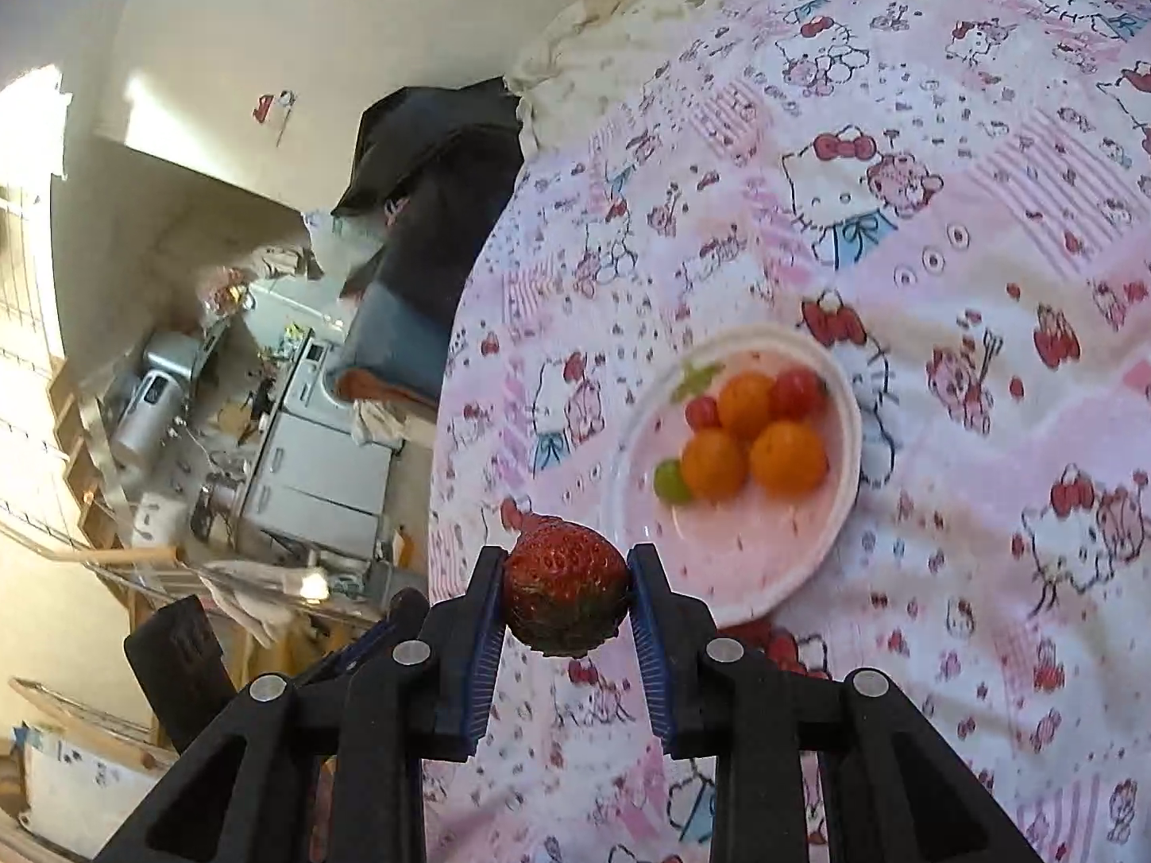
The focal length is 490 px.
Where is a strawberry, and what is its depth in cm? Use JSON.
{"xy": [563, 575], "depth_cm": 10.2}
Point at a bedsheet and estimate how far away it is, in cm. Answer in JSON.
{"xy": [938, 145], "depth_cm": 20.3}
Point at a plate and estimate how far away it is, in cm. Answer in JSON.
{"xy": [744, 554], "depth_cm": 27.7}
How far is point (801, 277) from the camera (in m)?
0.275
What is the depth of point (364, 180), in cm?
112.0
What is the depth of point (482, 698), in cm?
7.4
